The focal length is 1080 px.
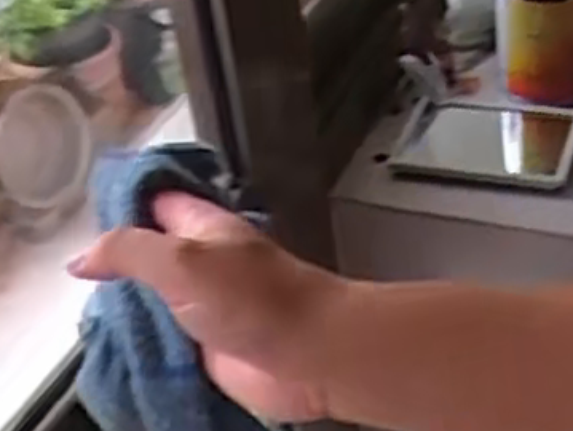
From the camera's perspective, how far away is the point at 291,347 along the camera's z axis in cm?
43.9

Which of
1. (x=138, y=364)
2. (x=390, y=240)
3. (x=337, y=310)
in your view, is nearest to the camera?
(x=337, y=310)

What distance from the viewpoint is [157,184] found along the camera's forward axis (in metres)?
0.503

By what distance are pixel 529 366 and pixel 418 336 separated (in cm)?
4.6

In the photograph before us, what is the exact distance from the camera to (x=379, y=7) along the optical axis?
0.991 m

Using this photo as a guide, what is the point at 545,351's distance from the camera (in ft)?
1.427

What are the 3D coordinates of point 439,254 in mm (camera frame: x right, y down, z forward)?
(112, 29, 787)

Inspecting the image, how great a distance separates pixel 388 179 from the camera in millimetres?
842

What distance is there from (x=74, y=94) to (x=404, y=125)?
1710 millimetres

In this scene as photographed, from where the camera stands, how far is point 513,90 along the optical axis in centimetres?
89.3

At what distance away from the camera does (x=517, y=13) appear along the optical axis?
2.777 ft

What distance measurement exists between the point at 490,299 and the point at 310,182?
418mm

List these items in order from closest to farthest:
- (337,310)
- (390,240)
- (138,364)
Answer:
1. (337,310)
2. (138,364)
3. (390,240)

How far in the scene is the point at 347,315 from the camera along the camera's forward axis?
0.437 metres

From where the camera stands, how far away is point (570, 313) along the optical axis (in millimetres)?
439

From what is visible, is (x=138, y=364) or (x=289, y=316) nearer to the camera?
(x=289, y=316)

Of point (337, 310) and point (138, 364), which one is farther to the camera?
point (138, 364)

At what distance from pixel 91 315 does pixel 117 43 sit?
212.6 centimetres

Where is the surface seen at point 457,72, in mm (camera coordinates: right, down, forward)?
(152, -127, 950)

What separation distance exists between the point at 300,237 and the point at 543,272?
180 millimetres

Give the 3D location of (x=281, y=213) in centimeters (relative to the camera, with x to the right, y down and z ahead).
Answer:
(-0.3, -0.2, 80.8)

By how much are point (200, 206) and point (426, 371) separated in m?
0.125
